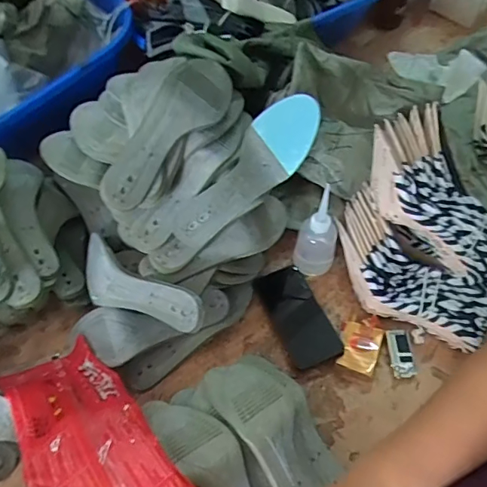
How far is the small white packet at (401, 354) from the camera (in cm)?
68.8
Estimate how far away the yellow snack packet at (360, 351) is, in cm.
68.8
